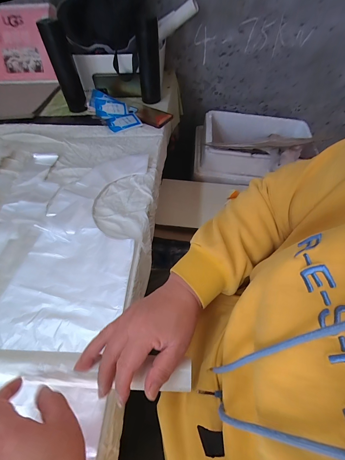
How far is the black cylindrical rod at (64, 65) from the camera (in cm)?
66.7
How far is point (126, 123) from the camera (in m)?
0.67
